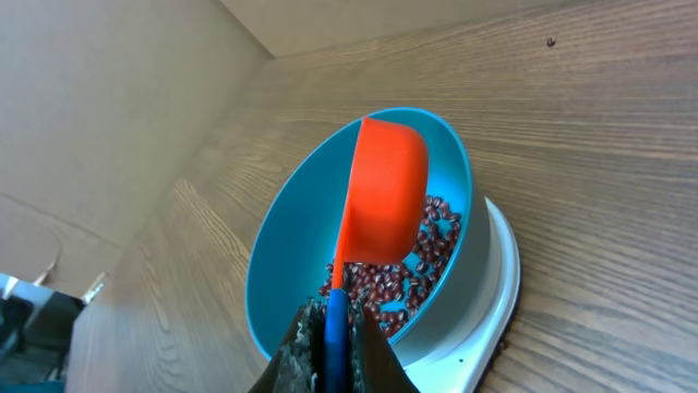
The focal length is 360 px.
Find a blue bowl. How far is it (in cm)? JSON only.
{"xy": [297, 238], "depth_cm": 28.3}
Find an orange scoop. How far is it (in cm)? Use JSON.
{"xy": [386, 191], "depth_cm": 12.7}
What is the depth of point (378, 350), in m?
0.068
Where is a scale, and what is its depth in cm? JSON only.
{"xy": [449, 370], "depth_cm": 20.5}
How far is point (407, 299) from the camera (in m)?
0.221
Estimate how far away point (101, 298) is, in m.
0.815
